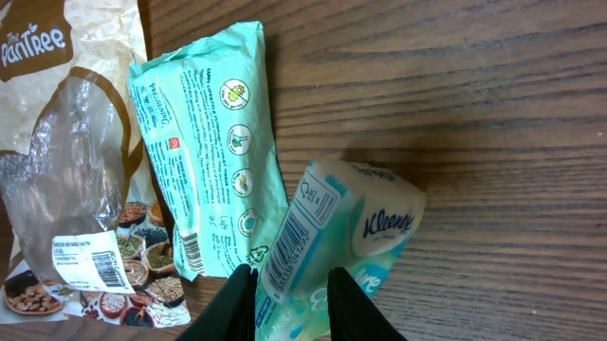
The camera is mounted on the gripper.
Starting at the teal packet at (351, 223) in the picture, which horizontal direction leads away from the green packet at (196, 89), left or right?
right

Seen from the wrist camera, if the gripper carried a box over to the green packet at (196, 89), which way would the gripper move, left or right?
left

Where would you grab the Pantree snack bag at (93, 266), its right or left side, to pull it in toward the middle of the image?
right

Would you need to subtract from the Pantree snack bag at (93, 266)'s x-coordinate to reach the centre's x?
no

